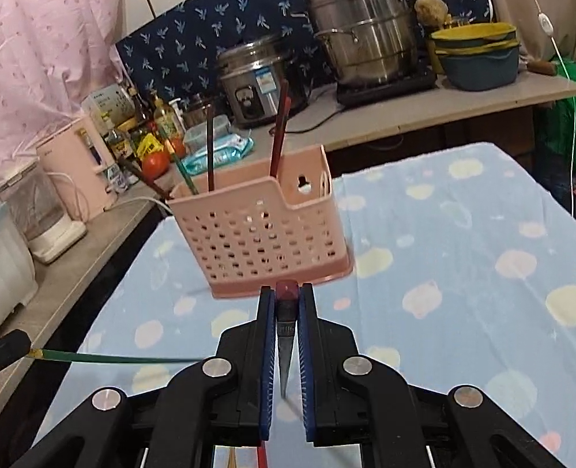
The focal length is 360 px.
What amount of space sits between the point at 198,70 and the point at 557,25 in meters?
1.368

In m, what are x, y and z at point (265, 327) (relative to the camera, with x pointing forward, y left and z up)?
(0.094, 0.006, -0.025)

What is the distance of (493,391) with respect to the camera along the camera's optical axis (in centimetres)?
23.3

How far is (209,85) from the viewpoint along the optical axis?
4.342 feet

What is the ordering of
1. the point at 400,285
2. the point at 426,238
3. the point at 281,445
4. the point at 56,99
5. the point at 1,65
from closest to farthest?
the point at 281,445
the point at 400,285
the point at 426,238
the point at 1,65
the point at 56,99

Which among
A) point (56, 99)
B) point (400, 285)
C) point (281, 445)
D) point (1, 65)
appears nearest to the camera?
point (281, 445)

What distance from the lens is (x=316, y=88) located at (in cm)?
128.9

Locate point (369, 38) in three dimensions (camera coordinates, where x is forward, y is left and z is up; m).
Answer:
(0.799, -0.211, 0.495)

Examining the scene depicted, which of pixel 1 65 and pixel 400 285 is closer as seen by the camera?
pixel 400 285

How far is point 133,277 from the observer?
57.0 cm

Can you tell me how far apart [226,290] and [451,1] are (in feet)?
3.710

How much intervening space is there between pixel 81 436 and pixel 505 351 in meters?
0.312

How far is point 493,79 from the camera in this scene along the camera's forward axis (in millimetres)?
698

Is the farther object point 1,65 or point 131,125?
point 131,125

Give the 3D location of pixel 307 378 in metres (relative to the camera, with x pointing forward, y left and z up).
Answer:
(0.077, -0.004, -0.033)

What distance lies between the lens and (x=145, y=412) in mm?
68

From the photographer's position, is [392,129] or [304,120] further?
[304,120]

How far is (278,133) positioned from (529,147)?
0.779 meters

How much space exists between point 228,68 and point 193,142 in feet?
0.835

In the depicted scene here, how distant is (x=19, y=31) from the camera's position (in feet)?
2.513

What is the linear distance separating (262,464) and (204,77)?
1364 mm

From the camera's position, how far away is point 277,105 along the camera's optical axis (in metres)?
1.029

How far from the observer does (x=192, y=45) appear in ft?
3.979
